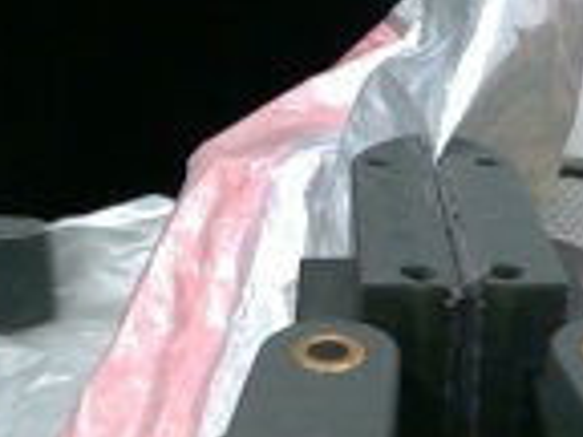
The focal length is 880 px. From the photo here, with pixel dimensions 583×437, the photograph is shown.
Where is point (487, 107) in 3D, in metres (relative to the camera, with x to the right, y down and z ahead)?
(0.034, -0.019, 0.147)

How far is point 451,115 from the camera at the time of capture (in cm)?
14.3

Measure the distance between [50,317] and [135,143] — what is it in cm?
141.0

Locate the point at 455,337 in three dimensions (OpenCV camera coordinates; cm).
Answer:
(1.6, 1.1, 8.4)

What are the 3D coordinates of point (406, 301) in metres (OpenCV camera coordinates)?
(0.011, 0.008, 0.082)

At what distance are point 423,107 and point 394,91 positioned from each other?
10mm

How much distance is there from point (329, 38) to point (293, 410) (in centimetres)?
177.6

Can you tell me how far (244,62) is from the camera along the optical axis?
5.582ft

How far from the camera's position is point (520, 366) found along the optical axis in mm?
83

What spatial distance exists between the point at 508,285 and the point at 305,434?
0.027 metres

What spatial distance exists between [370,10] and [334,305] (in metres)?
1.760

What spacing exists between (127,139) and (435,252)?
5.044 feet

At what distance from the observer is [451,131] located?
0.142 m

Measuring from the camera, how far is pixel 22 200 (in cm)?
148.9

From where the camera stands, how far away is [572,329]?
7.6cm

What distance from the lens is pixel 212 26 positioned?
1.634m

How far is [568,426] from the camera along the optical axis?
0.228 ft

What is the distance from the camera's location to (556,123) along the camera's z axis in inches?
6.40
